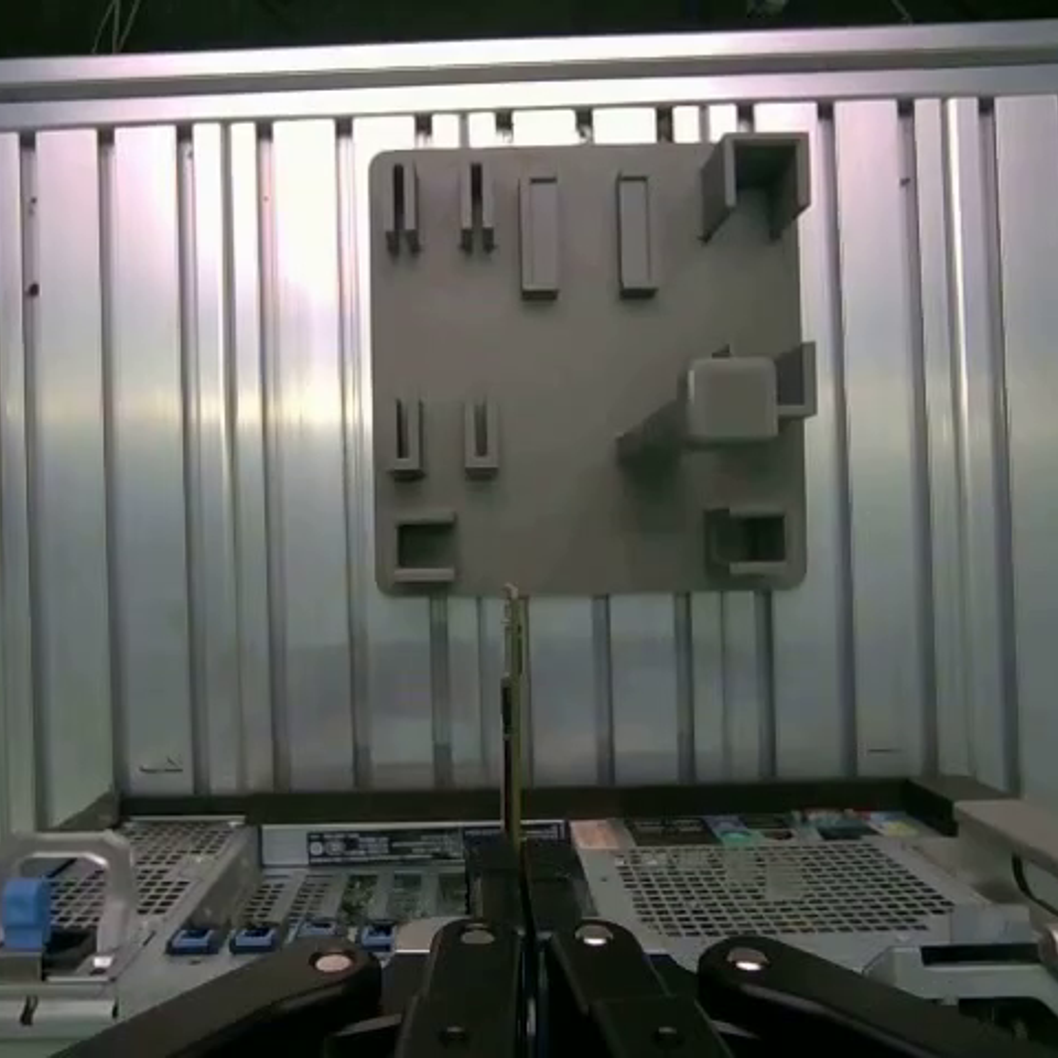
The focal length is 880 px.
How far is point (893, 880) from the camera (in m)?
0.322
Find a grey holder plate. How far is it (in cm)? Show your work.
Location: (594, 362)
Edges: (586, 146), (598, 591)
Span in pixels = √((598 - 586)² + (591 - 146)²) = 445 px
Real span ≈ 21.6 cm
Distance from the camera = focal length · real span / span in pixels = 880 · 21.6 / 445 = 42.7 cm
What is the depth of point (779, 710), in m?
0.424
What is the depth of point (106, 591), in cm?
43.1
